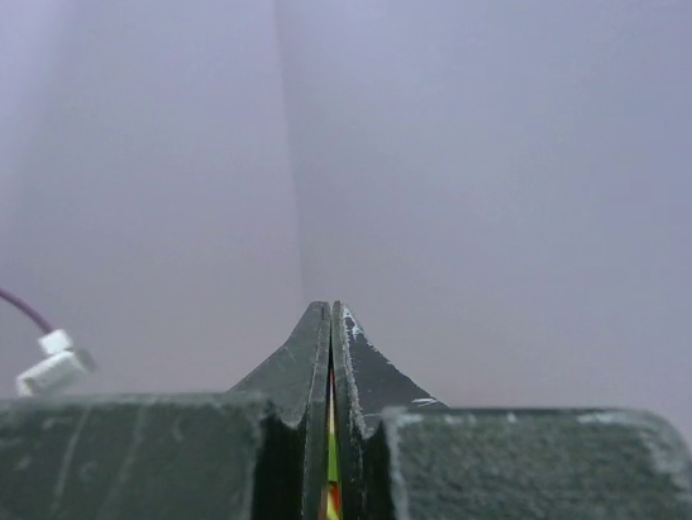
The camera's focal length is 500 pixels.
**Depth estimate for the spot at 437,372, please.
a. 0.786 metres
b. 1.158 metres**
a

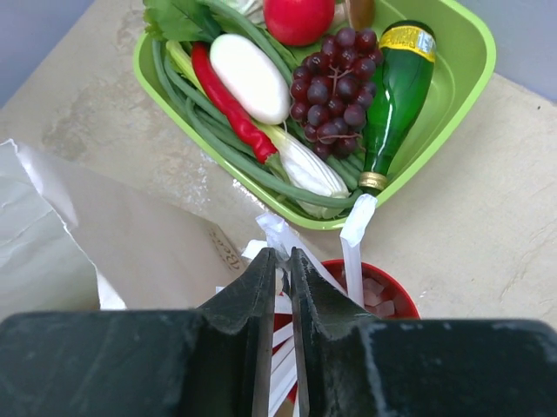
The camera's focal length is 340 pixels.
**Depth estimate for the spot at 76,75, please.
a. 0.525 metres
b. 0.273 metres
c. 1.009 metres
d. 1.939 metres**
a

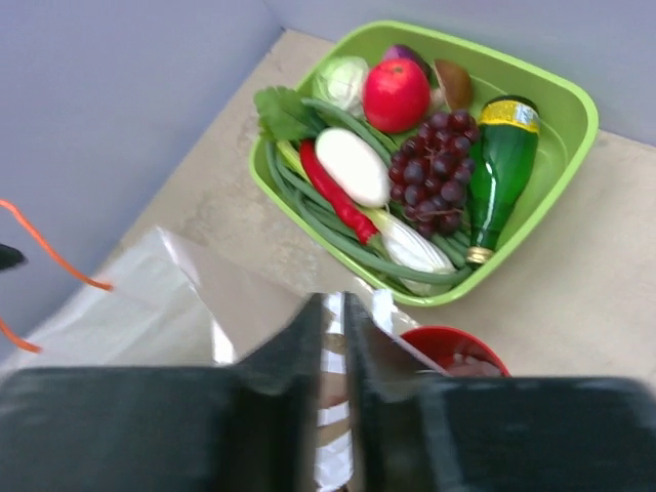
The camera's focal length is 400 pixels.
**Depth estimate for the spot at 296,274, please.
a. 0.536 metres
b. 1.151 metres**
a

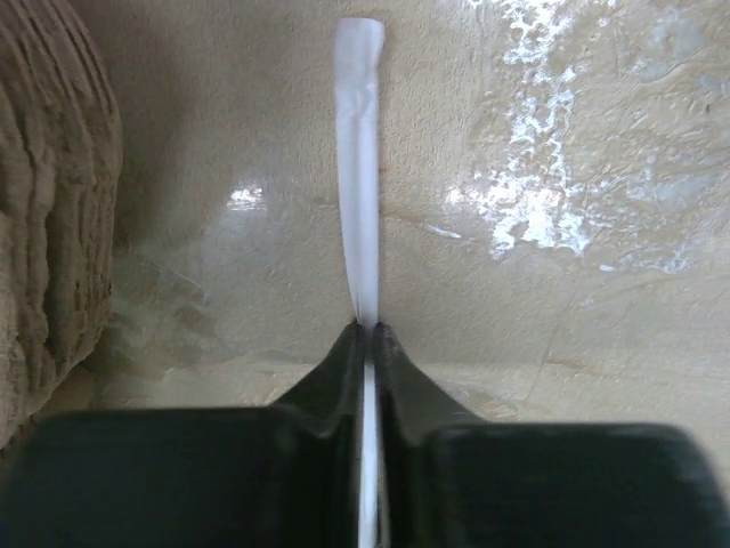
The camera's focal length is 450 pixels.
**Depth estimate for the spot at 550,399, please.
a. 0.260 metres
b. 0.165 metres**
b

